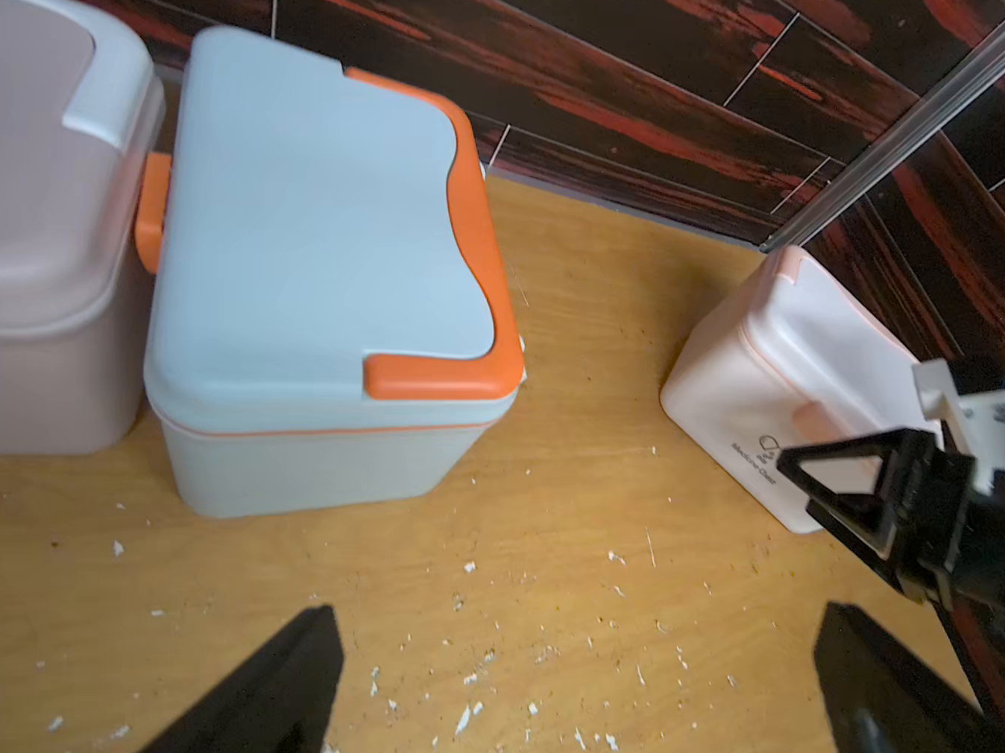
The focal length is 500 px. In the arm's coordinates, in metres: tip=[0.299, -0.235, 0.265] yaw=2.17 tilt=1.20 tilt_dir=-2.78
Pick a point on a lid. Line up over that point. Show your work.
Lid: pixel (335, 304)
Going straight down, the gripper lands at: (324, 719)
Gap right in the image ≈ -0.058 m (measured in the arm's xy plane; from this camera angle, the point appears right of the landing spot)
Gap up in the image ≈ 0.129 m
Image right, in the arm's axes = (cos(yaw), sin(yaw)) = (cos(2.17), sin(2.17)) = (-0.564, 0.826)
Image up, in the arm's axes = (-sin(yaw), cos(yaw)) = (-0.826, -0.564)
Move = gap right × image right + gap up × image up = -0.058 × (-0.564, 0.826) + 0.129 × (-0.826, -0.564) = (-0.074, -0.121) m
Goal = tip + move = (0.299, -0.235) + (-0.074, -0.121) = (0.225, -0.356) m
Distance to move = √((-0.074)² + (-0.121)²) = 0.142 m
Lined up already (within 0.02 m)? 0.142 ≥ 0.02, so no
